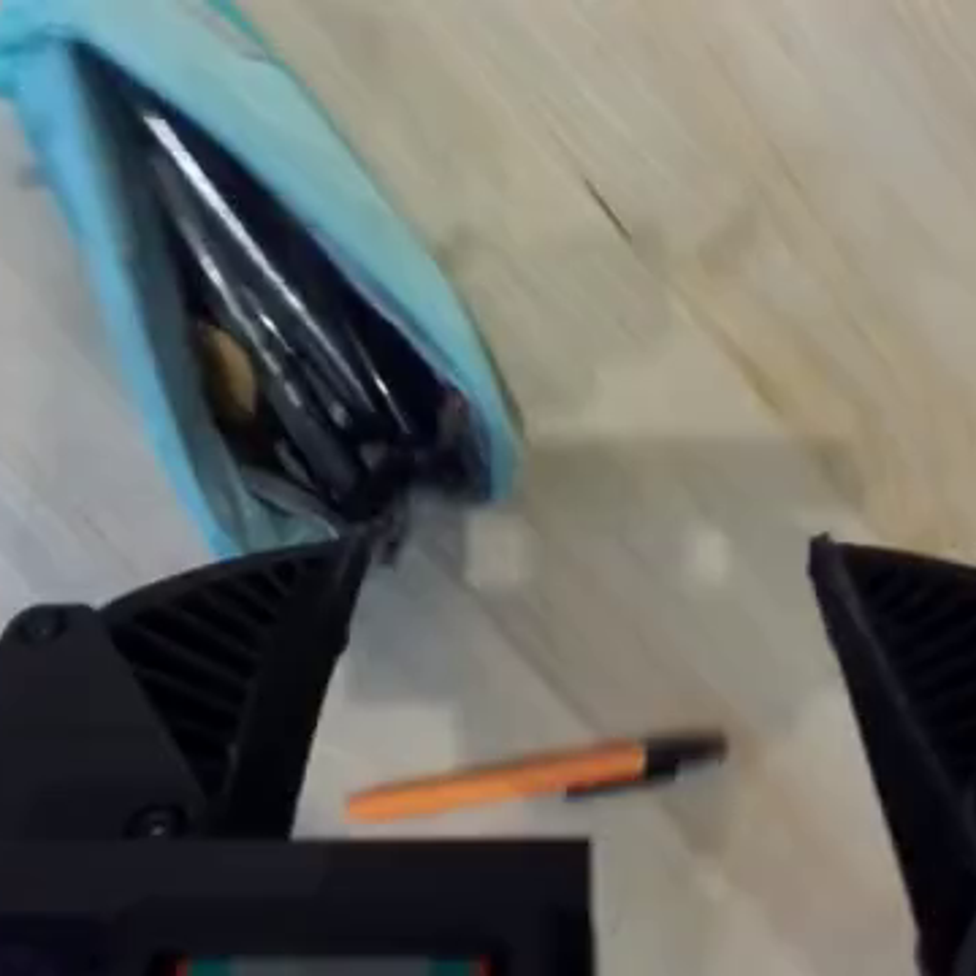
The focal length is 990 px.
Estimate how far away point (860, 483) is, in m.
0.392
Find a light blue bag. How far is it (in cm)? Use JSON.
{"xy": [183, 44], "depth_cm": 27.6}
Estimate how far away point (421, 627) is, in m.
0.376
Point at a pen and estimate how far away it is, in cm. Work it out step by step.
Position in the image: (624, 763)
Opposite edges: (347, 810), (724, 747)
Size in pixels = √((724 − 347)² + (810 − 747)²) = 382 px
Actual size ≈ 14.6 cm
Distance from the camera = focal length × actual size / size in pixels = 990 × 14.6 / 382 = 37.8 cm
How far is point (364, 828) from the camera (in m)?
0.378
